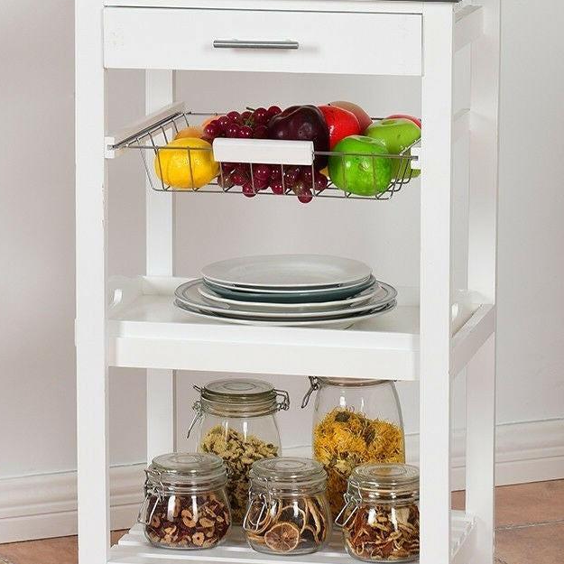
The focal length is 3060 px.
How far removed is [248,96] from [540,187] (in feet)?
2.21

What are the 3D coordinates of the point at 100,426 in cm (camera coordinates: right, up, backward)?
(-24, -19, -402)

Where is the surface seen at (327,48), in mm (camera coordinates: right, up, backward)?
(56, 289, -3778)

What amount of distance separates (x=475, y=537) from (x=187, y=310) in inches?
24.2

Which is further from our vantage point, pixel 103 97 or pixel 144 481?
pixel 144 481

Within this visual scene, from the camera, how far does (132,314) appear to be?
4.13m

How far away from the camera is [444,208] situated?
382cm

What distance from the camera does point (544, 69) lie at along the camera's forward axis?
5421 millimetres

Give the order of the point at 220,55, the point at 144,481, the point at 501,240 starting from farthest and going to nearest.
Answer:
the point at 501,240
the point at 144,481
the point at 220,55

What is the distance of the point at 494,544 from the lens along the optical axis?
4.90 meters

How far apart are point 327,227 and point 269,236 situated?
12cm

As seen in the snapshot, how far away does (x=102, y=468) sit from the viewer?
4.04 meters

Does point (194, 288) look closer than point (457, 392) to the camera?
Yes

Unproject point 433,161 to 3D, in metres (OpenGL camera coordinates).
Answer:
(0.19, 0.15, -3.81)

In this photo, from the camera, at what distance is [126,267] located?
5.10 meters

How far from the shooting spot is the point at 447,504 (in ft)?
12.8

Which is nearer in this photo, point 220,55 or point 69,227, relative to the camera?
point 220,55

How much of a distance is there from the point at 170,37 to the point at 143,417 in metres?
1.45

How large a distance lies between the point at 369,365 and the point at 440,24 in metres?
0.46

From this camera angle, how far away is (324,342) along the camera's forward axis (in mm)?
3917

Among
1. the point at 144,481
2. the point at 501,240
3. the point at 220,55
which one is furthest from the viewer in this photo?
the point at 501,240

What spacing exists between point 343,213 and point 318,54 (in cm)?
150

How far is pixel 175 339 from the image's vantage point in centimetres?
396
